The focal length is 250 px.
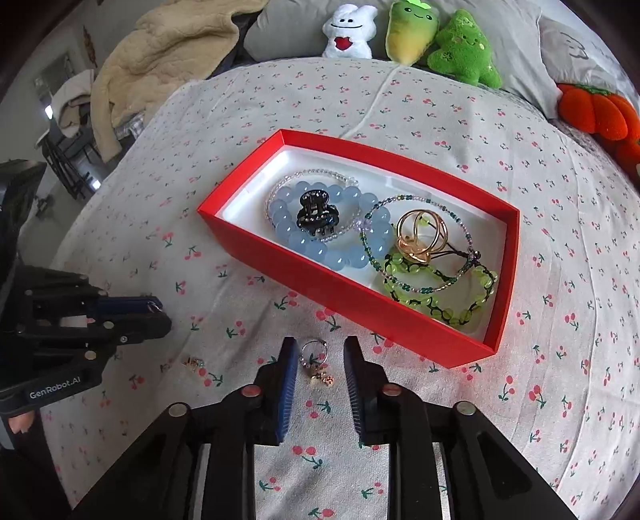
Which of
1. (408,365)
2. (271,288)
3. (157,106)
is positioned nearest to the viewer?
(408,365)

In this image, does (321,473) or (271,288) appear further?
(271,288)

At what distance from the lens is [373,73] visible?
0.27 metres

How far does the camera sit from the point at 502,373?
0.388 ft

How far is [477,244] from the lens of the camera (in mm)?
121

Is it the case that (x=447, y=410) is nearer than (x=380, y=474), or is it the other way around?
(x=447, y=410)

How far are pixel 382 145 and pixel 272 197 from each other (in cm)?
13.3

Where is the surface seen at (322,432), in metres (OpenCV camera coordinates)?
(0.001, 0.084, 0.118)

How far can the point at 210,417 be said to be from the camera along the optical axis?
0.07 metres

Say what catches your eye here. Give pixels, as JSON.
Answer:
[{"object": "pale blue bead bracelet", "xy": [303, 244]}]

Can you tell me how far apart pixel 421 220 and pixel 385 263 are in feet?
0.13

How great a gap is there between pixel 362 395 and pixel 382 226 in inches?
3.46

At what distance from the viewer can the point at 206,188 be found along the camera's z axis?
0.719 feet

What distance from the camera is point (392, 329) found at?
0.12 m

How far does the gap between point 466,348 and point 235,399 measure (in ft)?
0.31

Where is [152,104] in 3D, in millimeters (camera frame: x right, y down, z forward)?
(-544, -570, 497)

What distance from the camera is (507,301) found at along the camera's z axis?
8.8 cm

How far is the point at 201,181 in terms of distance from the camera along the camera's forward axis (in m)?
0.23
